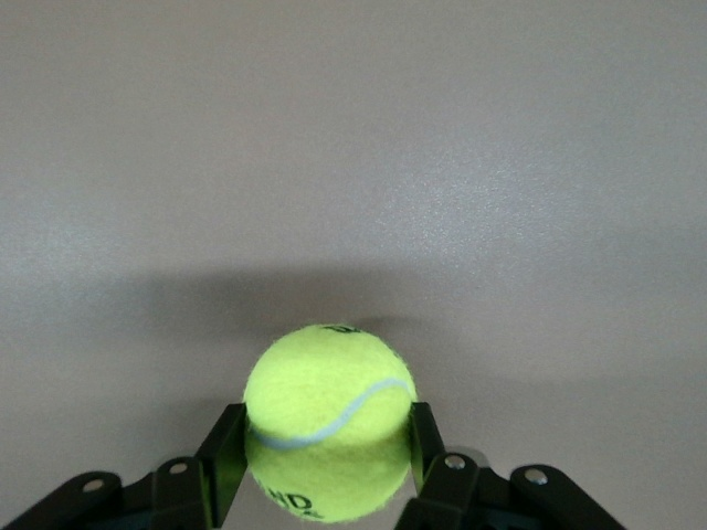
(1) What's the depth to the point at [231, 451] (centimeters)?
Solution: 13.4 centimetres
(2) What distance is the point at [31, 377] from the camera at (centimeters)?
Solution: 19.6 centimetres
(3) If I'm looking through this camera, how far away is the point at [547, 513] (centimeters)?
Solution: 9.2 centimetres
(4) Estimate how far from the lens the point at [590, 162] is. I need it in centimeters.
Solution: 18.7 centimetres
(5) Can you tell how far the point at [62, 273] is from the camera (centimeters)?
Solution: 19.5 centimetres
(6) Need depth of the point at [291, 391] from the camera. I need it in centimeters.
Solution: 14.2 centimetres
